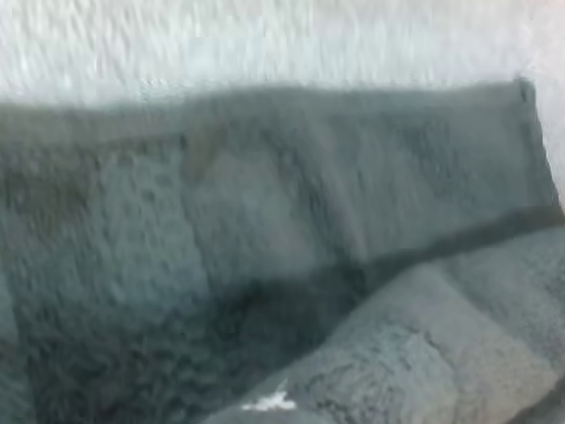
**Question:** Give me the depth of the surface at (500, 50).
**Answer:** 33.9 cm

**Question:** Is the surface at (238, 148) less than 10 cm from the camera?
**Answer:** nope

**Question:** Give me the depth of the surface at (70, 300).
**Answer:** 11.4 cm

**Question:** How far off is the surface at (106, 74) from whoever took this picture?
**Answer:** 18.1 cm

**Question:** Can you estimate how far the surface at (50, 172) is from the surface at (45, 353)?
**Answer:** 2.6 cm

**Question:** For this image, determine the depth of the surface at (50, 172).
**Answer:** 11.6 cm

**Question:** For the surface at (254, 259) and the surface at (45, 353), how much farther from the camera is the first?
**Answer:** 2.9 cm

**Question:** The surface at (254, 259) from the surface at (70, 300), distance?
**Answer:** 3.6 cm

